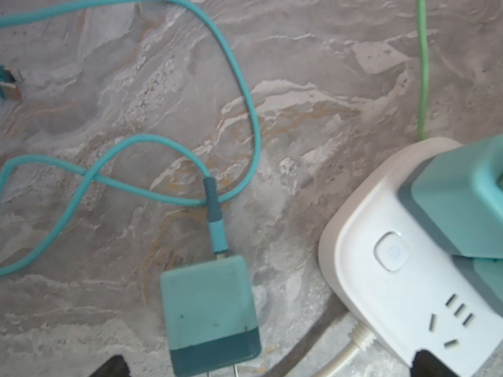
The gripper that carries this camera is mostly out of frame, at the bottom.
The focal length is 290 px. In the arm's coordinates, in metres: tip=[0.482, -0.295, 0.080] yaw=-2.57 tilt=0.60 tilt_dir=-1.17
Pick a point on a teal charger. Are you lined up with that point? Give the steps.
Teal charger: pixel (210, 319)
Spot straight below the gripper: (257, 331)
Offset right in the image ~ -0.021 m
Offset up in the image ~ 0.005 m
Image right, in the arm's axes = (cos(yaw), sin(yaw)) = (cos(-2.57), sin(-2.57)) = (-0.841, -0.541)
Image up, in the arm's axes = (-sin(yaw), cos(yaw)) = (0.541, -0.841)
Move = offset right * image right + offset up * image up = -0.021 * (-0.841, -0.541) + 0.005 * (0.541, -0.841) = (0.020, 0.007) m
Target = tip + move = (0.482, -0.295) + (0.020, 0.007) = (0.502, -0.288) m
Length of the move = sqrt(0.020**2 + 0.007**2) = 0.021 m
Lined up (within 0.02 m)? 0.021 >= 0.02, so no
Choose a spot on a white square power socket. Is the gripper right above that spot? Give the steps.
White square power socket: pixel (390, 273)
Spot straight below the gripper: (257, 331)
Offset right in the image ~ 0.064 m
Offset up in the image ~ 0.024 m
Image right, in the arm's axes = (cos(yaw), sin(yaw)) = (cos(-2.57), sin(-2.57)) = (-0.841, -0.541)
Image up, in the arm's axes = (-sin(yaw), cos(yaw)) = (0.541, -0.841)
Move = offset right * image right + offset up * image up = 0.064 * (-0.841, -0.541) + 0.024 * (0.541, -0.841) = (-0.041, -0.055) m
Target = tip + move = (0.482, -0.295) + (-0.041, -0.055) = (0.441, -0.350) m
Length of the move = sqrt((-0.041)**2 + (-0.055)**2) = 0.069 m
Lined up (within 0.02 m)? 0.069 >= 0.02, so no
